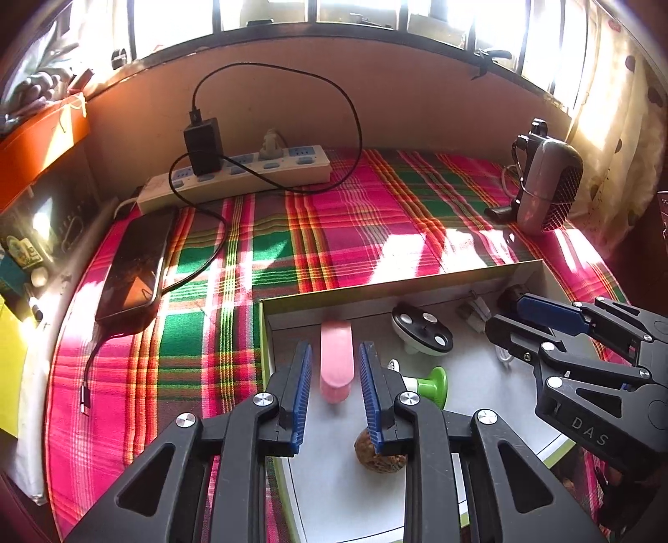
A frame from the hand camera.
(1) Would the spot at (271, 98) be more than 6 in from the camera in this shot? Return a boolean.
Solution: True
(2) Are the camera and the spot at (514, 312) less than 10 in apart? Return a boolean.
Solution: True
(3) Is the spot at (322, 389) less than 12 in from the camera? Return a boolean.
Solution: True
